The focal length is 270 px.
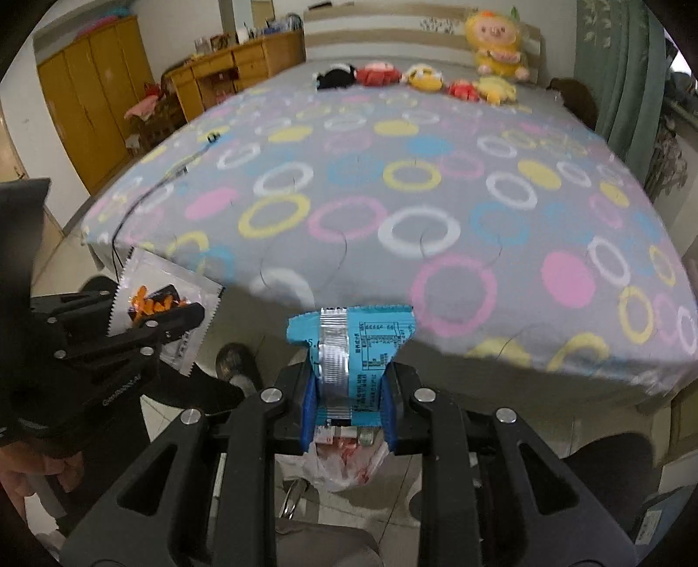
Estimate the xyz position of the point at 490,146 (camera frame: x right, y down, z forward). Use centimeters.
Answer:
(33.1, -31.3, 51.1)

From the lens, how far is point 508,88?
2.447ft

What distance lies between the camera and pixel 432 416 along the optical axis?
66 millimetres

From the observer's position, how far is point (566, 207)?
1.213 feet

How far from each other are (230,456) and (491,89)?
3.940 ft

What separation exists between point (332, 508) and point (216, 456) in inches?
25.42

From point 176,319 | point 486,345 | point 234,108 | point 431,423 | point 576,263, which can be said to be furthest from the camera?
point 234,108

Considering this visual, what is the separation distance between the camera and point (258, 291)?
0.332 m

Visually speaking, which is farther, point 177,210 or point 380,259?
point 177,210

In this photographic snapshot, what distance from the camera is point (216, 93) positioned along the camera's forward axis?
1773 mm

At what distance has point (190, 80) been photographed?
1.527 meters

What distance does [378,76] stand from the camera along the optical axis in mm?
845

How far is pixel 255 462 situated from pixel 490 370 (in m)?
0.303

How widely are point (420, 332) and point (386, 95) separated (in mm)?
882

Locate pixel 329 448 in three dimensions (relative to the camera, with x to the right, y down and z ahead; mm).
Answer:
(-46, 388, 532)

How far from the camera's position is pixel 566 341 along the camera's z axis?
23.6 cm

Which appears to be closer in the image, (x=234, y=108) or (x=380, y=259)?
(x=380, y=259)

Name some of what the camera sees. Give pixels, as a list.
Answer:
- tiled floor (66, 262)
- white plastic bag (345, 462)
